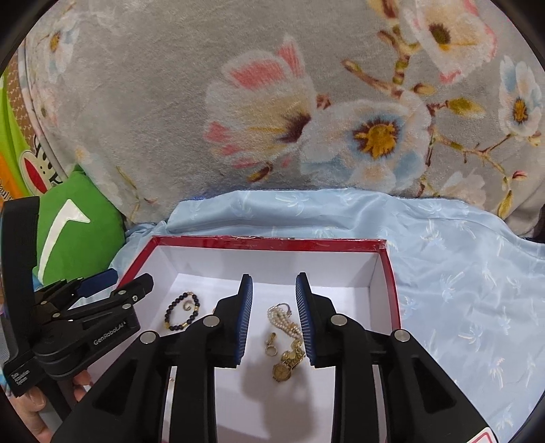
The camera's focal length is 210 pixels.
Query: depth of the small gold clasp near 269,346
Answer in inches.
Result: 8.9 in
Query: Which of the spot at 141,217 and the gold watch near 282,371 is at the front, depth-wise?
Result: the gold watch near 282,371
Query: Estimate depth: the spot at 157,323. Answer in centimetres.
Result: 27.0 cm
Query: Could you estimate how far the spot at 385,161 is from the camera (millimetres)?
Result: 283 mm
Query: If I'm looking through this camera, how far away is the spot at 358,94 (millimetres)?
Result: 214 mm
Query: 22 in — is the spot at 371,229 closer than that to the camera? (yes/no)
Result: yes
